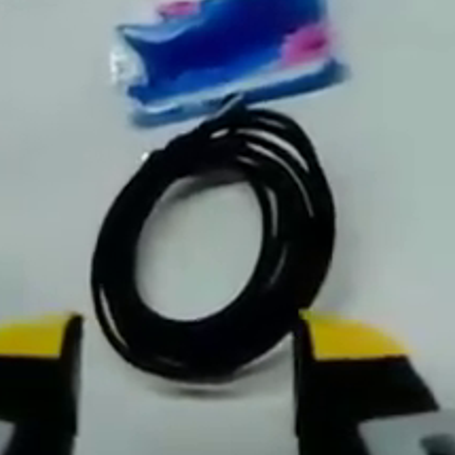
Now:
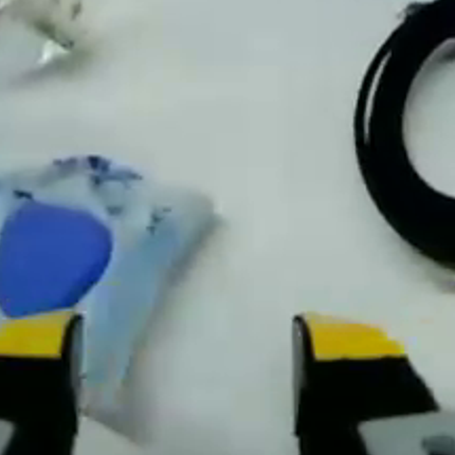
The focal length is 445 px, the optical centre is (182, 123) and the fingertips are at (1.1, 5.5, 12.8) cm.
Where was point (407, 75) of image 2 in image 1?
[140, 215]
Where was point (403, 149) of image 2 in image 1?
[133, 281]
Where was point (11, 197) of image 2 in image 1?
out of view
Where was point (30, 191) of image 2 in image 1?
out of view
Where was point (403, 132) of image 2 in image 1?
[135, 266]
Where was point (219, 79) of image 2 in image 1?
[18, 226]
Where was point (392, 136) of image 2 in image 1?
[124, 271]
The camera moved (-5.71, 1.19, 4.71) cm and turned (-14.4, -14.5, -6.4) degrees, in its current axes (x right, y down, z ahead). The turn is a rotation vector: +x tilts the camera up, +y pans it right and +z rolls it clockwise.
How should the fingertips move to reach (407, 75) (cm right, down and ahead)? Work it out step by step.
Same point in image 1: (140, 215)
Lens distortion: too large to triangulate
Depth by eye ≈ 15.4 cm
Right of the camera ≈ 8.6 cm
Down from the camera ≈ -1.8 cm
Offset = (right, down, depth) - fingertips = (8.6, -1.8, 15.4) - (1.1, 5.5, 12.8) = (7.5, -7.3, 2.6) cm
If I closed now, would that point be between the fingertips? no
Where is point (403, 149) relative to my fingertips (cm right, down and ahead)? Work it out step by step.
Same point in image 1: (133, 281)
Lens distortion: too large to triangulate
Depth by eye ≈ 14.3 cm
Right of the camera ≈ 7.8 cm
Down from the camera ≈ 0.9 cm
Offset = (right, down, depth) - fingertips = (7.8, 0.9, 14.3) - (1.1, 5.5, 12.8) = (6.7, -4.6, 1.5) cm
If I closed now, would that point be between the fingertips? no
